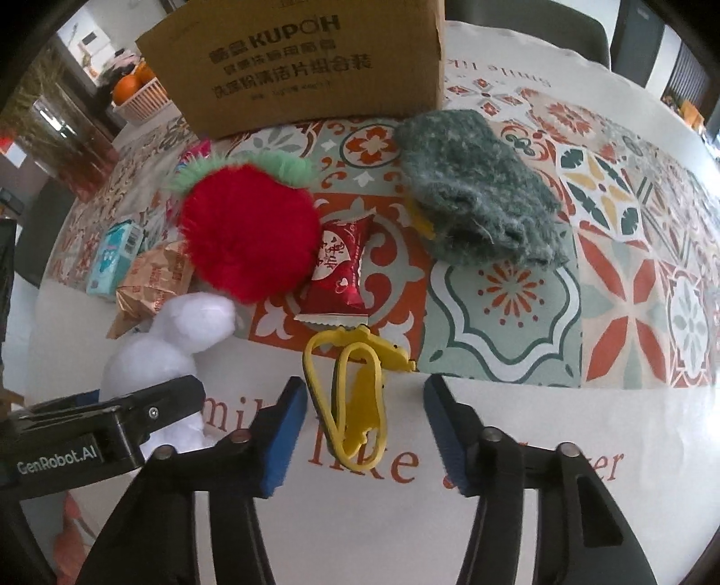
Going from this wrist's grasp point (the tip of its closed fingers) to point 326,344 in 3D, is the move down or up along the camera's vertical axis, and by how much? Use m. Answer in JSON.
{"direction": "up", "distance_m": 0.019}

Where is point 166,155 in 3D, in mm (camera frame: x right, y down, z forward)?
(-246, -192, 239)

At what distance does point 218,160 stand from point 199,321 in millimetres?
80

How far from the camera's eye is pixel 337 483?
0.389 feet

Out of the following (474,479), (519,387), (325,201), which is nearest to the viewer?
(474,479)

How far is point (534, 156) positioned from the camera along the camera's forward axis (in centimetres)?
15.5

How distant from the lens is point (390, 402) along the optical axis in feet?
0.42

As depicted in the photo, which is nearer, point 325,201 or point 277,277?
point 277,277

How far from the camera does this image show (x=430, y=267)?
143 millimetres

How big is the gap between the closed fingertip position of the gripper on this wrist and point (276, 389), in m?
0.05

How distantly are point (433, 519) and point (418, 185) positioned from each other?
16.3 centimetres

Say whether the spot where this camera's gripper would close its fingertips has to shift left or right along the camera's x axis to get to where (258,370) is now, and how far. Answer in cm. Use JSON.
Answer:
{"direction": "left", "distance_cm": 5.8}

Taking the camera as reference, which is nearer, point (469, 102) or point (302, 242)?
point (302, 242)

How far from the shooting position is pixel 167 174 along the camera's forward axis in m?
0.22

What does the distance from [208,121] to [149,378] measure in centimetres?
23.3

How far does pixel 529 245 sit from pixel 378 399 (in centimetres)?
8.9

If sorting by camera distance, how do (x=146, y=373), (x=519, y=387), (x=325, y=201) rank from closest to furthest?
(x=146, y=373), (x=519, y=387), (x=325, y=201)

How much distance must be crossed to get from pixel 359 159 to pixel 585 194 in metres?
0.17

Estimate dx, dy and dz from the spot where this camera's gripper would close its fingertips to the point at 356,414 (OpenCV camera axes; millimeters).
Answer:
(-4, 7, -19)

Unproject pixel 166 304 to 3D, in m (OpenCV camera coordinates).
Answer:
(-0.104, -0.003, 0.118)

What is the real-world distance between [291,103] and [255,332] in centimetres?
18.1

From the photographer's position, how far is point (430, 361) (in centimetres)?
12.9

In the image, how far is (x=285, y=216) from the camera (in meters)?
0.12

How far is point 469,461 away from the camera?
0.07m

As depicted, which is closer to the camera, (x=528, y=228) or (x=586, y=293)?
(x=528, y=228)

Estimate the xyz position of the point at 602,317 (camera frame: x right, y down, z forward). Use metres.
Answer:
(0.140, 0.004, 0.118)

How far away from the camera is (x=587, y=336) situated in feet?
0.39
